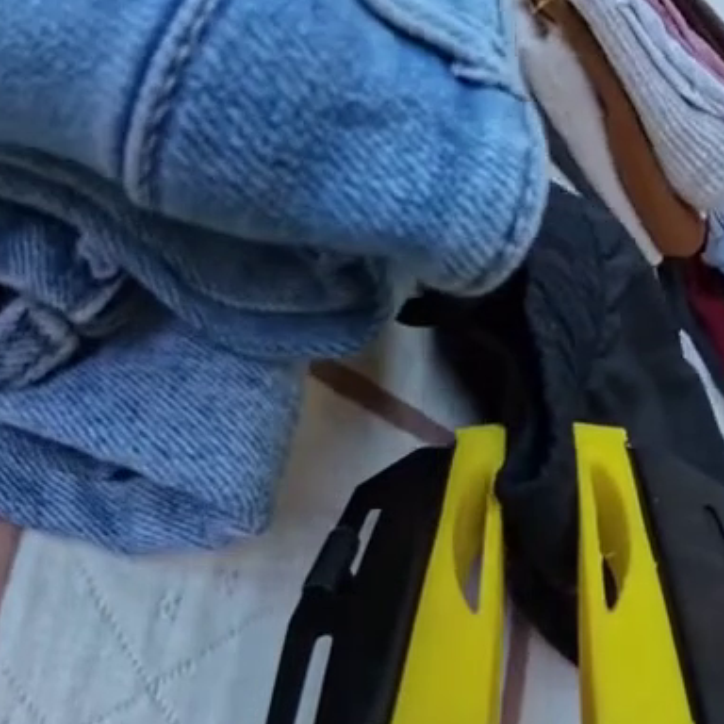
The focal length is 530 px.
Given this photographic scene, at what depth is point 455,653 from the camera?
0.227 feet

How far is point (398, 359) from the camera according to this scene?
290mm

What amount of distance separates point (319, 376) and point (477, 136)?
0.557ft

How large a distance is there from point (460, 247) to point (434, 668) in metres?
0.07

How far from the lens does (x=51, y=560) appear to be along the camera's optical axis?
0.510 feet

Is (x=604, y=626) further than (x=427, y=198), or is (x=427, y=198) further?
(x=427, y=198)

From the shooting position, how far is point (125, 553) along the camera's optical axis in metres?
0.17

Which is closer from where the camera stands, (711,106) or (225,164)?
(225,164)

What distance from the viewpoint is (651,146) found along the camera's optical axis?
0.67 meters

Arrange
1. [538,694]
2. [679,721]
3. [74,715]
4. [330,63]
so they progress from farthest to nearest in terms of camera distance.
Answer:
[538,694] > [74,715] > [330,63] > [679,721]

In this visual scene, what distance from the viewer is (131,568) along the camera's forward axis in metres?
0.17

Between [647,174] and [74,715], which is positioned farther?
[647,174]

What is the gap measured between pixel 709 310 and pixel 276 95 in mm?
1043

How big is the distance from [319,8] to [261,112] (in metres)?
0.02

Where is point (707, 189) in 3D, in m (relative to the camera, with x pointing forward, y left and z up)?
(0.687, -0.514, 0.290)

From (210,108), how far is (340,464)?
179mm

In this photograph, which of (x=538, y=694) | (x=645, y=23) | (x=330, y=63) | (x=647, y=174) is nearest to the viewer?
(x=330, y=63)

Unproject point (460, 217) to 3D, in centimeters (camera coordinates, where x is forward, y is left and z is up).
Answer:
(8.9, -1.6, 2.5)

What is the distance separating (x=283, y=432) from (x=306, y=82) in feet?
0.32

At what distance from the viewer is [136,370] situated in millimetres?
148

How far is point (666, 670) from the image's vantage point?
57 mm

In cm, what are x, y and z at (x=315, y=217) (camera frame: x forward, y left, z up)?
(9.0, 0.8, 2.4)

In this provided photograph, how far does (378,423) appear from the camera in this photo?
26.0cm
